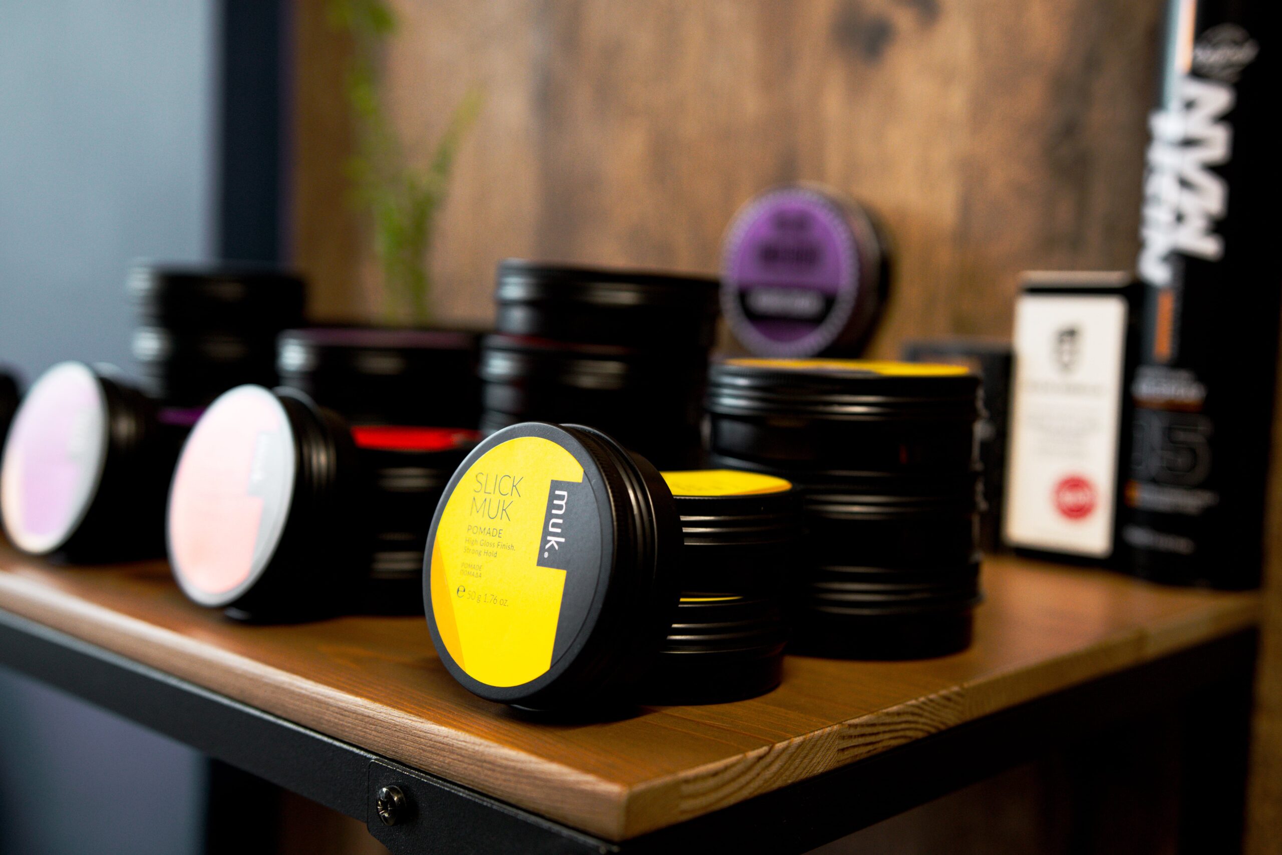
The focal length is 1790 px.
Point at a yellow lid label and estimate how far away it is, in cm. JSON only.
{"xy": [514, 562], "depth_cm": 49.7}
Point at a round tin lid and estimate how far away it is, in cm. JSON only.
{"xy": [546, 567], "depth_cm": 48.9}
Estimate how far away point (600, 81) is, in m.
0.945
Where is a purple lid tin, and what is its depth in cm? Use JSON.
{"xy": [802, 273], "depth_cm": 81.1}
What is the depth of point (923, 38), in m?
0.793
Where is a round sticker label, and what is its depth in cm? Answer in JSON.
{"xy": [231, 494], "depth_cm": 58.9}
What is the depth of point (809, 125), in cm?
84.1
